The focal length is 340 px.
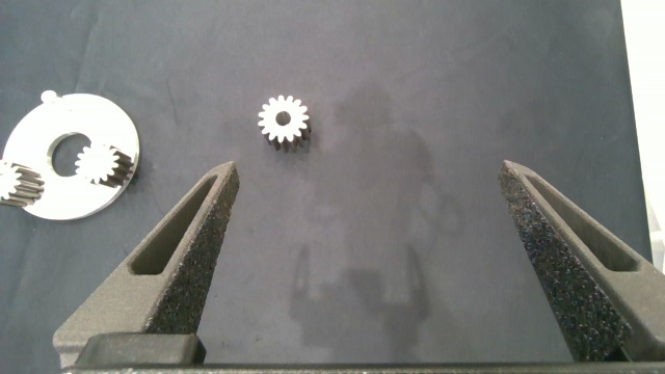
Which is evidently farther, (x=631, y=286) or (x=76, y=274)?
(x=76, y=274)

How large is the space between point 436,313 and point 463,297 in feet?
0.101

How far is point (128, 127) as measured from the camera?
36.3 cm

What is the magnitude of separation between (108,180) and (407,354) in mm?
333

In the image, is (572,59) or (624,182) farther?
(572,59)

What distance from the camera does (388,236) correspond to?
34.2 centimetres

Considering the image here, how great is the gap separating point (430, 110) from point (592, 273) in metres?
0.312

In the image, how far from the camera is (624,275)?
7.6cm

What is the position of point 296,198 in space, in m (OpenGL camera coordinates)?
(-0.042, -0.012, -0.351)

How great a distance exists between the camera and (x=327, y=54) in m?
0.386

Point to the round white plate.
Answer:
(42, 135)

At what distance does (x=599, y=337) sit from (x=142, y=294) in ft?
0.335

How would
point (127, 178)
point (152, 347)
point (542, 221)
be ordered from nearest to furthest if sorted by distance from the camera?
point (152, 347) < point (542, 221) < point (127, 178)

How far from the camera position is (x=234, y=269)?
13.26 inches

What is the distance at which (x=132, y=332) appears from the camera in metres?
0.066

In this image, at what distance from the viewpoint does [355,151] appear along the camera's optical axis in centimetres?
36.1

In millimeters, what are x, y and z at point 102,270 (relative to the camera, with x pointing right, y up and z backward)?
(-237, -84, -338)

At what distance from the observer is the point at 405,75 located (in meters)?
0.379

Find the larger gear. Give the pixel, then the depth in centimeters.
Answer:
(285,118), 34.9 centimeters
